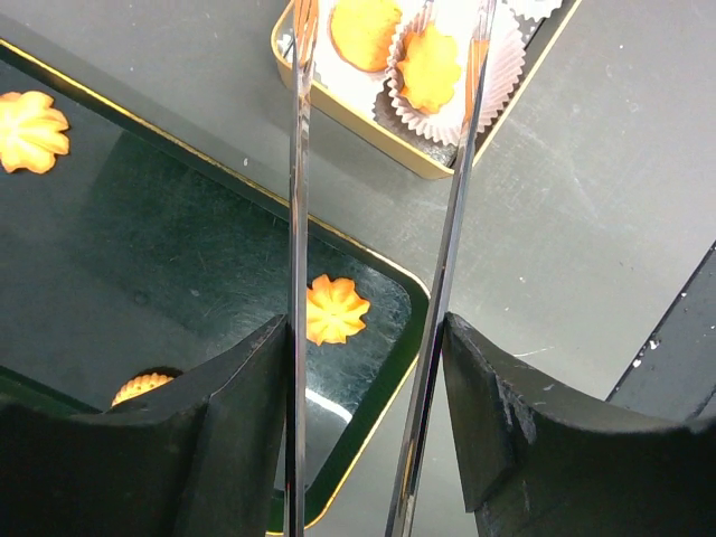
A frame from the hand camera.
[request] Measure point x=524, y=424 to point x=213, y=165, straight line. Report lengths in cm. A rough figure will do.
[reply] They're about 21 cm apart.
[request] What is the depth value of point x=697, y=454 (cm)? A rough figure will do.
[reply] I'd estimate 4 cm.
[request] Point x=213, y=165 or point x=272, y=479, which one's closer?
[reply] Pretty sure it's point x=272, y=479.
[request] Between point x=524, y=424 and point x=324, y=446, which is further from where the shot was taken?
[reply] Point x=324, y=446 is farther.
[request] what depth is point x=231, y=366 at
Report lengths in cm. A rough figure will do.
[reply] That's 10 cm.
[request] Roughly how far is point x=231, y=366 from point x=324, y=446 in the actual scene (cm)? A rough figure will do.
[reply] My estimate is 20 cm.
